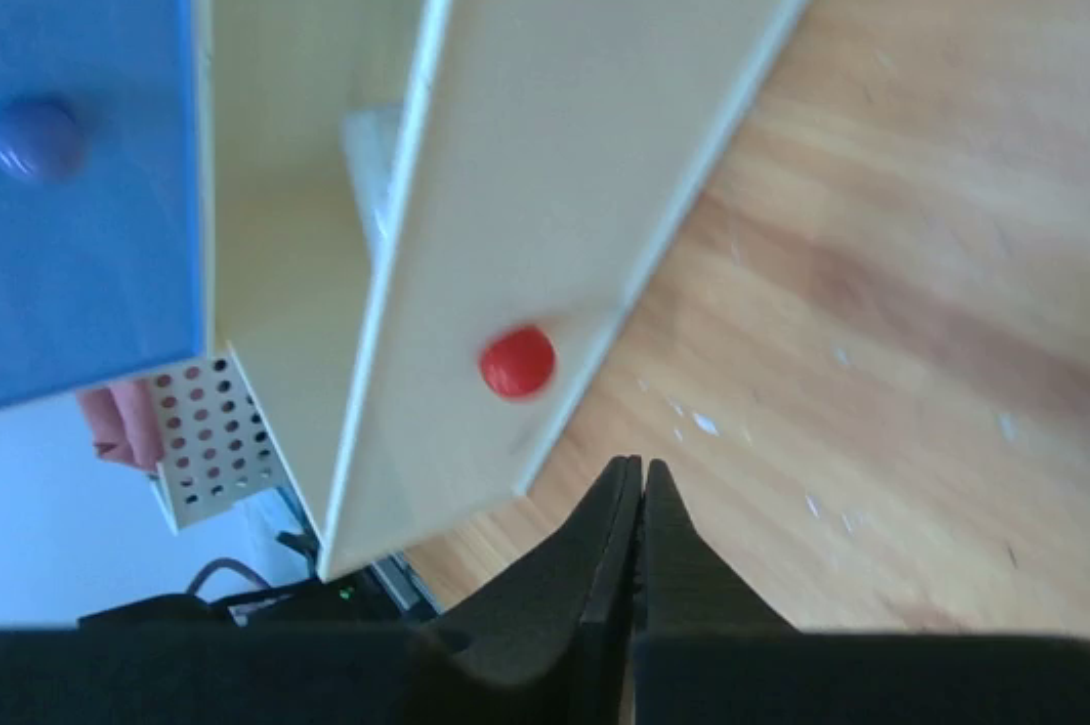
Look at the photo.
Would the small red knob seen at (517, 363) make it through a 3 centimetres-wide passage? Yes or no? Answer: yes
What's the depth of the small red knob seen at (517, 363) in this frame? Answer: 22 centimetres
